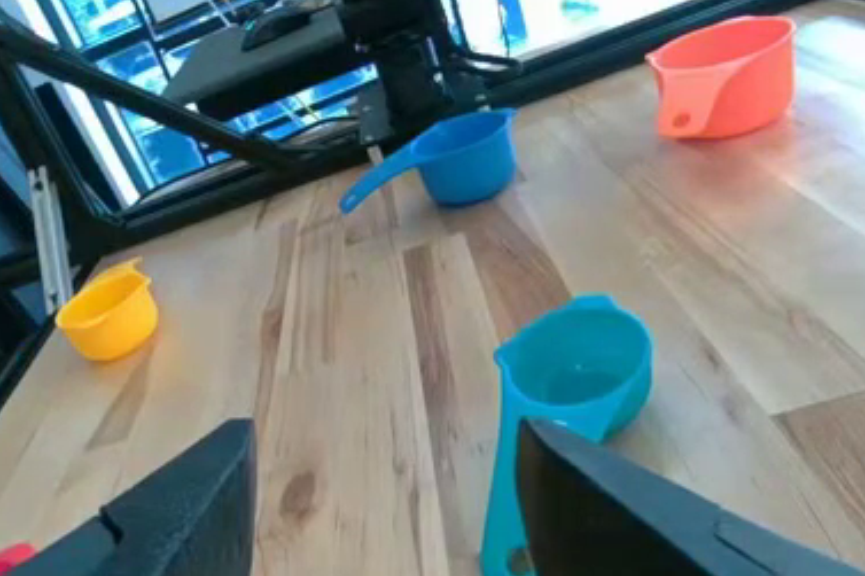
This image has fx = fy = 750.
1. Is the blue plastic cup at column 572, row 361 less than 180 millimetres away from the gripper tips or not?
nope
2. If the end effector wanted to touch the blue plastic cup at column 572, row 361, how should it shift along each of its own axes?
98 millimetres to the right / 75 millimetres down / 204 millimetres forward
